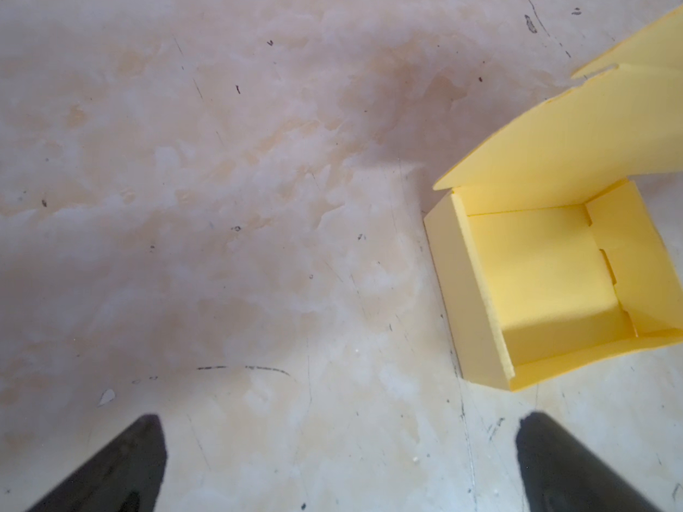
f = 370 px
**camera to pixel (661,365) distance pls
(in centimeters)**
27.5 cm.

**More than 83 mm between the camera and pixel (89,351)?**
Yes.

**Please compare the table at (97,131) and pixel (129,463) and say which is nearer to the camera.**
Pixel (129,463).

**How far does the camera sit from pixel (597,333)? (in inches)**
10.5 in.

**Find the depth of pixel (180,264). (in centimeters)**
20.7 cm.

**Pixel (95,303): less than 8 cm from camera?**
No.

